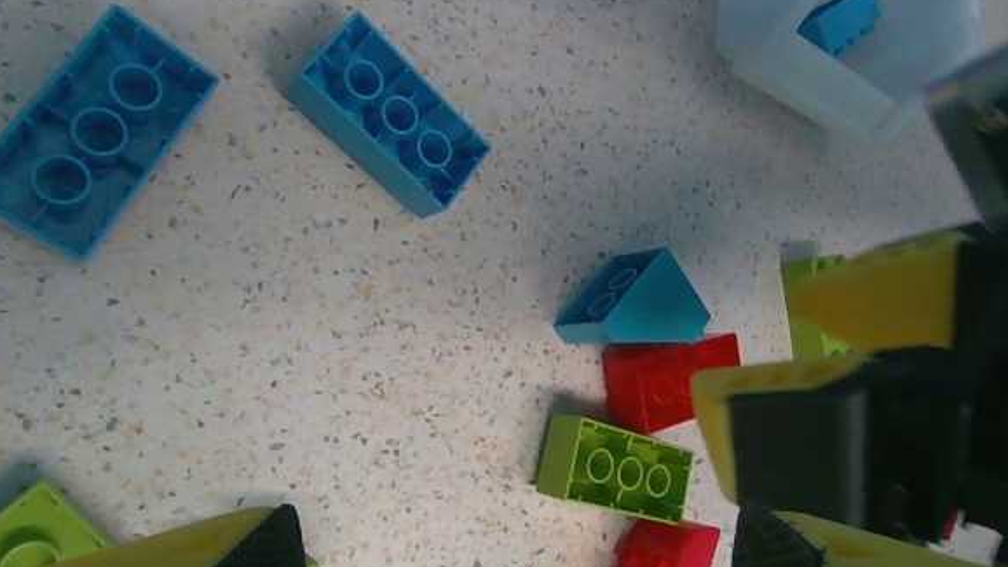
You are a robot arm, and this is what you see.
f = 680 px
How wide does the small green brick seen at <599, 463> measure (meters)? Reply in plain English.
Measured across, the small green brick seen at <599, 463> comes to 0.030 m.

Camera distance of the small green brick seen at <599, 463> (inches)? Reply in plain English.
The depth of the small green brick seen at <599, 463> is 10.5 in.

